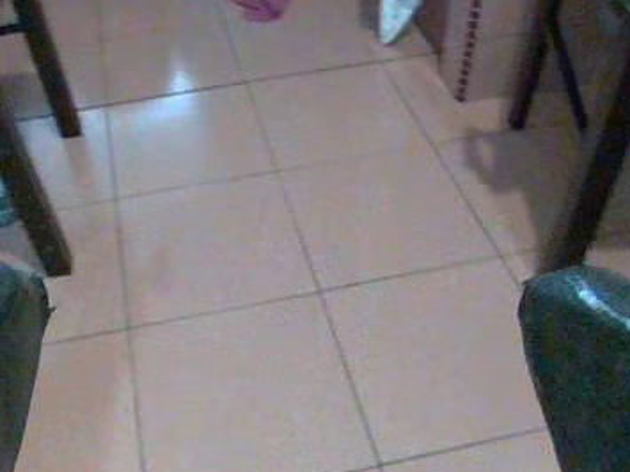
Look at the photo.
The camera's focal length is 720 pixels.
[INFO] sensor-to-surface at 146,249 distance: 1.06 metres
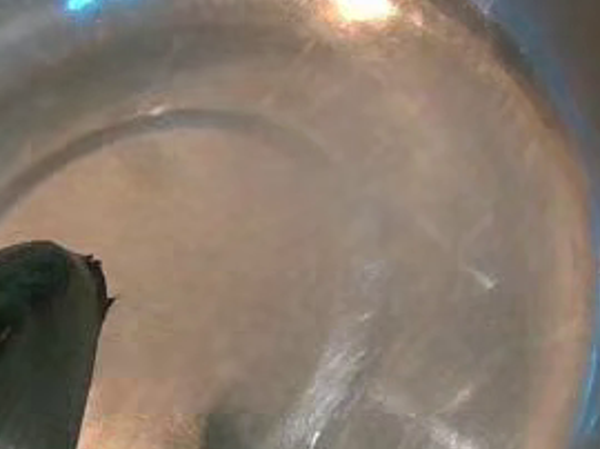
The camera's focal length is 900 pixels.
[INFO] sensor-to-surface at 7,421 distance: 0.08 metres
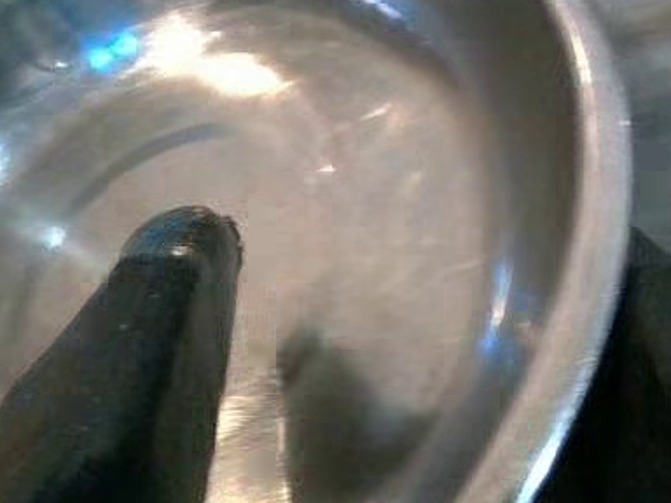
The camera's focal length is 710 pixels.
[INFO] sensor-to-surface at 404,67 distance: 0.14 metres
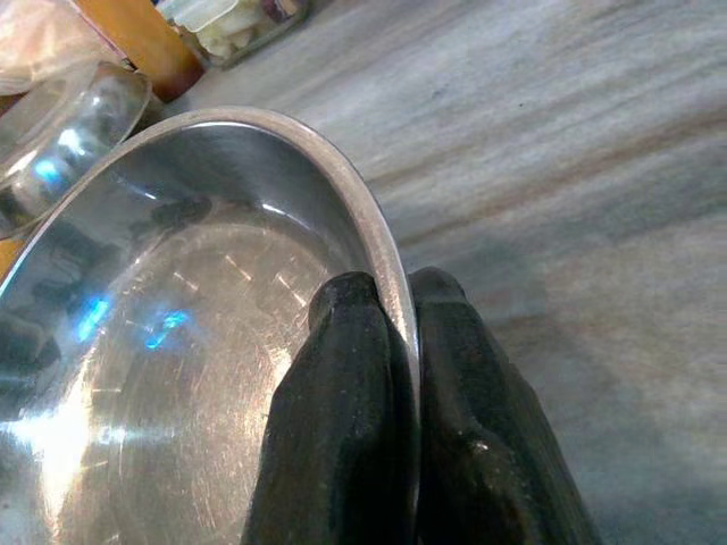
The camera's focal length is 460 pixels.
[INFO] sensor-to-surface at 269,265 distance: 0.14 metres
